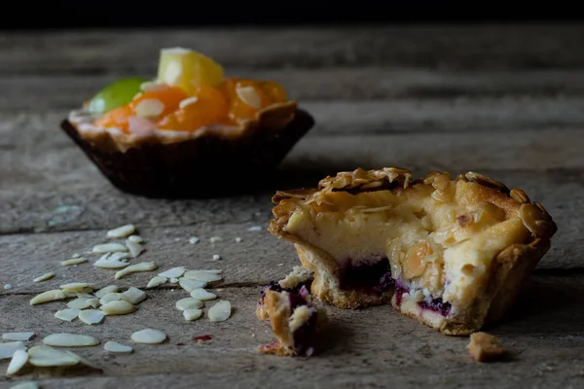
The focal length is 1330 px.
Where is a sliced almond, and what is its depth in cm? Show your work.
Position in the image: (70, 340)
Edge pixels: (43, 339), (98, 340)
Apparent size = √((98 − 43)² + (340 − 339)²) = 55 px
Real size ≈ 1.5 cm
Depth = focal length × real size ÷ apparent size = 1330 × 1.5 ÷ 55 = 36.3 cm
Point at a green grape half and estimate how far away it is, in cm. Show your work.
Position in the image: (115, 95)
Edge pixels: (89, 110), (146, 79)
Apparent size = √((146 − 89)² + (110 − 79)²) = 65 px
Real size ≈ 2.3 cm
Depth = focal length × real size ÷ apparent size = 1330 × 2.3 ÷ 65 = 47.1 cm
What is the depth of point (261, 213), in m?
0.46
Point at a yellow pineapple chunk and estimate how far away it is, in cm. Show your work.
Position in the image: (188, 69)
Edge pixels: (159, 63), (222, 77)
Apparent size = √((222 − 159)² + (77 − 63)²) = 65 px
Real size ≈ 2.2 cm
Depth = focal length × real size ÷ apparent size = 1330 × 2.2 ÷ 65 = 45.0 cm
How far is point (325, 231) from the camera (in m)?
0.37
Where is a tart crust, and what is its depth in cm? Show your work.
Position in the image: (471, 298)
Edge pixels: (271, 226), (539, 259)
Apparent size = √((539 − 271)² + (259 − 226)²) = 270 px
Real size ≈ 7.5 cm
Depth = focal length × real size ÷ apparent size = 1330 × 7.5 ÷ 270 = 36.9 cm
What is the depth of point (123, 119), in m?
0.46
